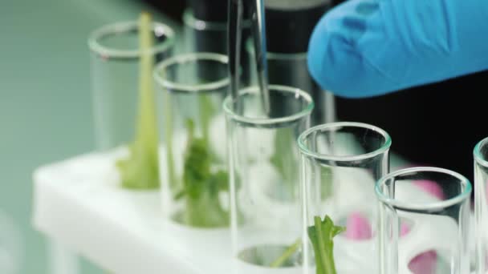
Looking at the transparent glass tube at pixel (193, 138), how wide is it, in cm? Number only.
1.3
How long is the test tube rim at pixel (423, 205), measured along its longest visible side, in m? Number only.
0.016
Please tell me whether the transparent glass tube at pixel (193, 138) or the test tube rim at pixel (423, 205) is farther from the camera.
transparent glass tube
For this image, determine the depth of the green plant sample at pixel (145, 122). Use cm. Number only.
30.3
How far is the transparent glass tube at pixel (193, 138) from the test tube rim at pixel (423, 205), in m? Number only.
0.072
